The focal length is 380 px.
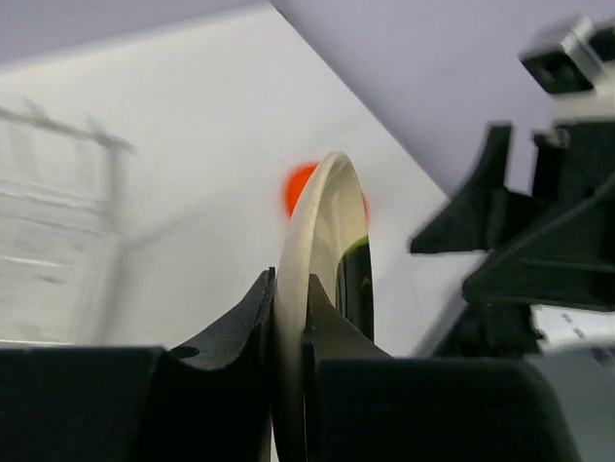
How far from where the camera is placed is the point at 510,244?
20.8cm

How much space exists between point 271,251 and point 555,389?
588 millimetres

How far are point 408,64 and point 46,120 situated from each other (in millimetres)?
625

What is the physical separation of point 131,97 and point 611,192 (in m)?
0.603

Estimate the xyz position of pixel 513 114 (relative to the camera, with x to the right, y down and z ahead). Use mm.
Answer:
(364, -206, 670)

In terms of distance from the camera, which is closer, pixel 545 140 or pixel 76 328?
pixel 545 140

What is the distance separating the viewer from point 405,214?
0.724 meters

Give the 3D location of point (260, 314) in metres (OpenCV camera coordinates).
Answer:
(-0.012, 0.022, 0.100)

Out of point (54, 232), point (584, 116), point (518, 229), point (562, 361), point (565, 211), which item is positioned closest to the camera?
point (565, 211)

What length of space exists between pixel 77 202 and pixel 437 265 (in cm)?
58.8

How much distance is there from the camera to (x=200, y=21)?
712 millimetres

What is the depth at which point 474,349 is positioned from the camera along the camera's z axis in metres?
0.567

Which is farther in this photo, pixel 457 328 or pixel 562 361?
pixel 562 361

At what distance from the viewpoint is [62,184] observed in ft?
1.589

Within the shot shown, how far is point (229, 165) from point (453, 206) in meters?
0.400

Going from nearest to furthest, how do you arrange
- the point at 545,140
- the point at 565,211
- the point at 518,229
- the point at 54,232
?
1. the point at 565,211
2. the point at 545,140
3. the point at 518,229
4. the point at 54,232

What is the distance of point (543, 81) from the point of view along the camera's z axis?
0.839 ft

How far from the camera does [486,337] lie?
537 mm

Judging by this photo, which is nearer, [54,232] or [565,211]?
[565,211]

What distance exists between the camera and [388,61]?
0.769 meters

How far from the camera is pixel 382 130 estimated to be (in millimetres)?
802

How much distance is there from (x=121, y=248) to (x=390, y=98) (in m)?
0.607

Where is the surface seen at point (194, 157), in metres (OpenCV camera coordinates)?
(-0.173, -0.112, 0.582)
